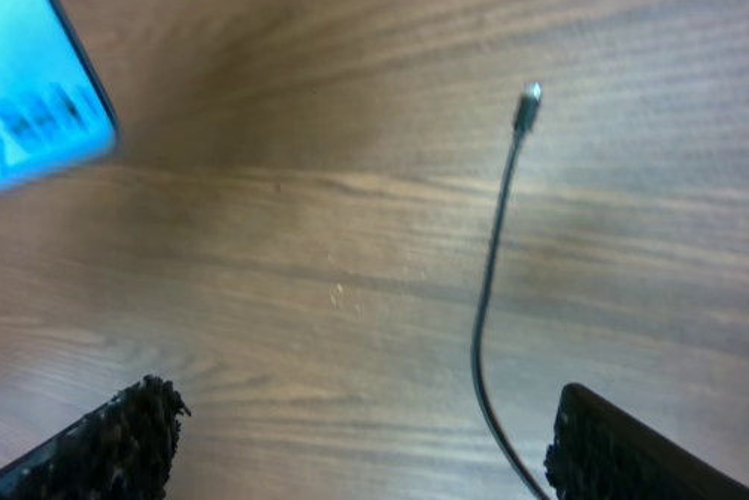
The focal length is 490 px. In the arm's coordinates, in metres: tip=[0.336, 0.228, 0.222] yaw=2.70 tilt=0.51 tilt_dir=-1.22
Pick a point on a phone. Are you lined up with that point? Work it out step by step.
Phone: at (6, 112)
Going straight down, the gripper lands at: (507, 258)
Error right in the image ≈ -0.109 m
Error up in the image ≈ 0.064 m
Image right, in the arm's axes = (cos(yaw), sin(yaw)) = (cos(2.70), sin(2.70)) = (-0.904, 0.427)
Image up, in the arm's axes = (-sin(yaw), cos(yaw)) = (-0.427, -0.904)
Move = error right × image right + error up × image up = -0.109 × (-0.904, 0.427) + 0.064 × (-0.427, -0.904) = (0.071, -0.104) m
Target = tip + move = (0.336, 0.228) + (0.071, -0.104) = (0.407, 0.124) m
Length of the move = √(0.071² + (-0.104)²) = 0.126 m
Lined up (within 0.02 m)? 0.126 ≥ 0.02, so no
